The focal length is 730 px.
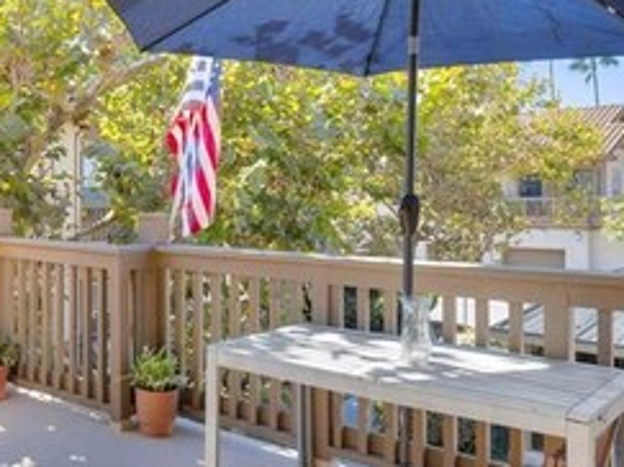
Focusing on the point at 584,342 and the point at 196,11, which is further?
the point at 584,342

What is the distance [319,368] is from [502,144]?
321 inches

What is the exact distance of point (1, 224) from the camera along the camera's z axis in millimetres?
4704

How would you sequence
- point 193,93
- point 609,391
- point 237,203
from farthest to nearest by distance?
point 237,203
point 193,93
point 609,391

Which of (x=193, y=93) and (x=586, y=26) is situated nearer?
(x=586, y=26)

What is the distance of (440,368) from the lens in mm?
2848

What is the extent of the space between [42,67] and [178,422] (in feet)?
10.6

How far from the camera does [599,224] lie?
15227mm

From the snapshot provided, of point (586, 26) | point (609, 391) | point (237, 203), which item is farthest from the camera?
point (237, 203)

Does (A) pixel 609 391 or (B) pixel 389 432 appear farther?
(B) pixel 389 432

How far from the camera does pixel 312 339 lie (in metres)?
3.22

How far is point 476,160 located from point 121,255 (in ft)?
22.4

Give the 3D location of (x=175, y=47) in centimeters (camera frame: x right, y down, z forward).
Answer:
(-60, -81, 310)

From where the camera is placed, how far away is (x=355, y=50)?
348cm

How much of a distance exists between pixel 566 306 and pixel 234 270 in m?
1.56

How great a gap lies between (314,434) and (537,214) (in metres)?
12.0

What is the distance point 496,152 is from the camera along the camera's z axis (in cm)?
1040

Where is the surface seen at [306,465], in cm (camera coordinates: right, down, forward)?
(-6, 110, 362)

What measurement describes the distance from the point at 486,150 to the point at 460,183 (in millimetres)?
555

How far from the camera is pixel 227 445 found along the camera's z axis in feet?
12.8

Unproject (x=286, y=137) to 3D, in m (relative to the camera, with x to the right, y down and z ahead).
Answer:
(-0.28, -0.89, 6.84)

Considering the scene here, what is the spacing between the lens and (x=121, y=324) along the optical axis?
4086mm

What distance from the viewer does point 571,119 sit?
12435mm
